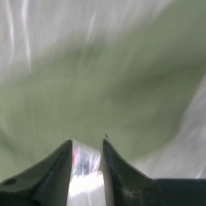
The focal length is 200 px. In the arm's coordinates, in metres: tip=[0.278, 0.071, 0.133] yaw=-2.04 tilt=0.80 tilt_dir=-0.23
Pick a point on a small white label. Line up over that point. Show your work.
Small white label: pixel (82, 162)
Going straight down, the gripper lands at: (113, 125)
Gap right in the picture ≈ -0.042 m
Gap up in the picture ≈ -0.054 m
Picture right, in the arm's axes = (cos(yaw), sin(yaw)) = (cos(-2.04), sin(-2.04)) = (-0.452, -0.892)
Picture up, in the arm's axes = (-sin(yaw), cos(yaw)) = (0.892, -0.452)
Move = gap right × picture right + gap up × picture up = -0.042 × (-0.452, -0.892) + (-0.054) × (0.892, -0.452) = (-0.029, 0.062) m
Target = tip + move = (0.278, 0.071) + (-0.029, 0.062) = (0.249, 0.133) m
Length of the move = √((-0.029)² + 0.062²) = 0.068 m
Lined up before moving (within 0.02 m)? 0.068 ≥ 0.02, so no
